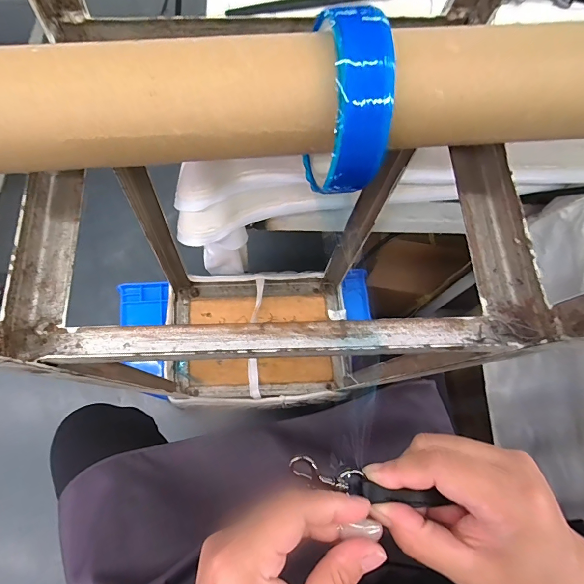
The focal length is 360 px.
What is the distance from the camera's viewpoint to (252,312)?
0.711 meters

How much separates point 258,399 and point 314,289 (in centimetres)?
25.2

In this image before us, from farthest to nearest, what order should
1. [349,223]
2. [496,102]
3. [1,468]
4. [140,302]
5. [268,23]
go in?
1. [1,468]
2. [140,302]
3. [349,223]
4. [268,23]
5. [496,102]

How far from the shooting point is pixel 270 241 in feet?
3.570

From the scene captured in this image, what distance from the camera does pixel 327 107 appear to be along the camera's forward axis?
8.15 inches

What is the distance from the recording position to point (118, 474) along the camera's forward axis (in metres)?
0.408

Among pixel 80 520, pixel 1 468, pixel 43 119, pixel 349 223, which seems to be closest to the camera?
pixel 43 119

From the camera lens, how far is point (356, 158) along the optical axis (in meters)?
0.218

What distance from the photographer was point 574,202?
0.550 meters

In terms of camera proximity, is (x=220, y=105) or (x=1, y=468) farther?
(x=1, y=468)

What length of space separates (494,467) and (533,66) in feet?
0.696

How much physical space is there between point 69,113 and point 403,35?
18.2 cm

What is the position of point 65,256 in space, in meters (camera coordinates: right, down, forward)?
(-0.153, -0.023, 0.230)

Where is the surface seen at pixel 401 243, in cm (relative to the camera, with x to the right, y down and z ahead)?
(25.8, -10.9, 91.2)

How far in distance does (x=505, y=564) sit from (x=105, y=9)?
2.514ft

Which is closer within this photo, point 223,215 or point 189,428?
point 223,215

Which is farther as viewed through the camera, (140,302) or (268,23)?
(140,302)

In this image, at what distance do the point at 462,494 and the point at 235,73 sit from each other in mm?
244

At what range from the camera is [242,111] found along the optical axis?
20.1 centimetres

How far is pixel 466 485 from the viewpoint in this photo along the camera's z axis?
17.7cm

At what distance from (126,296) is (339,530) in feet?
2.119

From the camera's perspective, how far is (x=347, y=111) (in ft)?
0.654

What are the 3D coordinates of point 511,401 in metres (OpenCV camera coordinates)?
(0.369, 0.191, 0.632)
